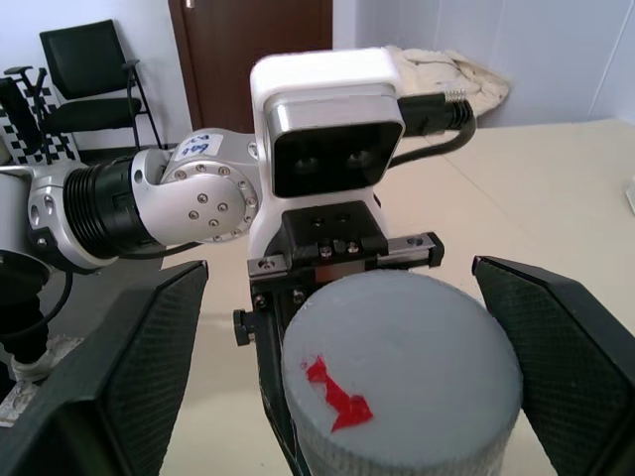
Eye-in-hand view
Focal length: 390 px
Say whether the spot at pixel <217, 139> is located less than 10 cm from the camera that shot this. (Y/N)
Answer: N
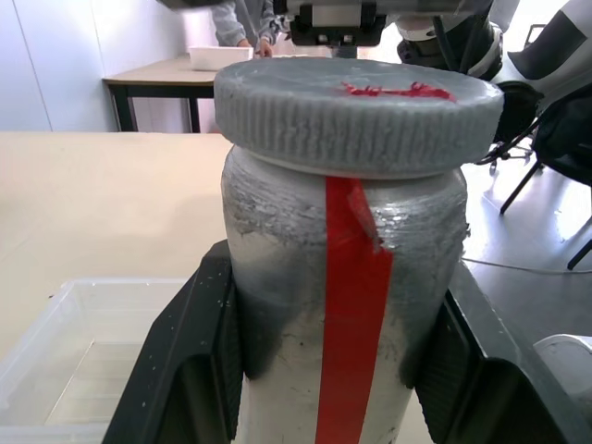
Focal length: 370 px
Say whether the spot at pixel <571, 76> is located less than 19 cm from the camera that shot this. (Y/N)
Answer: N
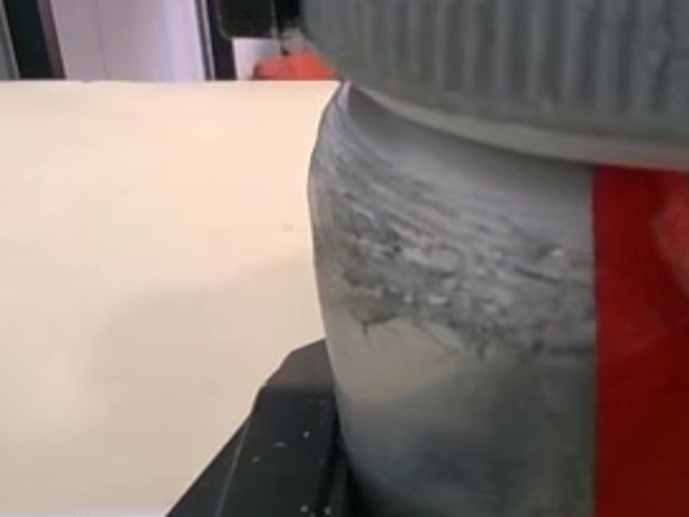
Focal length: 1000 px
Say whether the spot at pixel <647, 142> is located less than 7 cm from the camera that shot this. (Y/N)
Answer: Y
